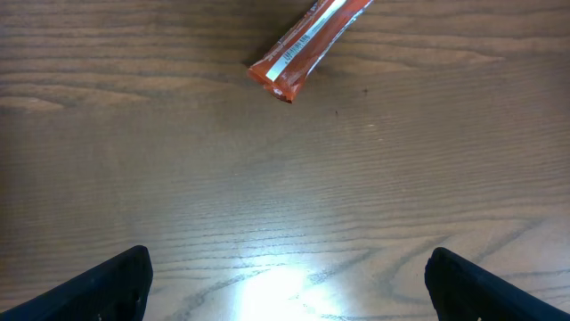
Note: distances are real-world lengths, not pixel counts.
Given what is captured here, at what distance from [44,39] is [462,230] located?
1.482ft

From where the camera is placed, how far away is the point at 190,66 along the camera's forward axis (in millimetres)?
274

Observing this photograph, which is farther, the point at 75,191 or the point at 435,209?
the point at 435,209

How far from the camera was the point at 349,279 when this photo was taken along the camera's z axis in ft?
0.977

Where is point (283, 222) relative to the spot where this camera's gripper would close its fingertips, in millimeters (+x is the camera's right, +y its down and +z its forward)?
(-3, 27, 193)

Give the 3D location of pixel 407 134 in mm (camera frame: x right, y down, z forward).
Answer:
(126, -28, 302)

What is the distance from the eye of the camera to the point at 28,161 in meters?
0.259

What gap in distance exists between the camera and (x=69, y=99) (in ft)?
0.859

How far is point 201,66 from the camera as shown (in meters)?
0.275

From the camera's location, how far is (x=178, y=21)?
0.272m

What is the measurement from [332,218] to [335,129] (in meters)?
0.090

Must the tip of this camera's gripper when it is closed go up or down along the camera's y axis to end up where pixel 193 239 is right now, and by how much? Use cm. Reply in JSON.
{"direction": "down", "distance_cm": 4.1}

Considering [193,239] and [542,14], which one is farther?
[542,14]

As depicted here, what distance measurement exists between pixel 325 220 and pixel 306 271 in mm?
55

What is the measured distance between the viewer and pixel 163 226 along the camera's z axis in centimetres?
27.4

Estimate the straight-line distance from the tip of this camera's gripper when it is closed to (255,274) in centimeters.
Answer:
20.8

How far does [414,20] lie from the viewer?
300 millimetres

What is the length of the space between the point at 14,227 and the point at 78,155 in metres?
0.085

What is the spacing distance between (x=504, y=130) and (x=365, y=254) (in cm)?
20.5

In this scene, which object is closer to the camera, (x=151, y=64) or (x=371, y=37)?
(x=151, y=64)

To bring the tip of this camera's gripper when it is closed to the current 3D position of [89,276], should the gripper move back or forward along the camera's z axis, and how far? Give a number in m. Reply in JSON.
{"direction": "back", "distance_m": 0.023}

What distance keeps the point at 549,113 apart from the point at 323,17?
27.8 cm

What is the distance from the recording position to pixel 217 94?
0.910ft

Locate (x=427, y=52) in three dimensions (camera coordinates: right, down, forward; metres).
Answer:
(0.148, -0.115, 0.303)

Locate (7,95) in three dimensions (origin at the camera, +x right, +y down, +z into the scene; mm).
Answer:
(-249, -58, 256)
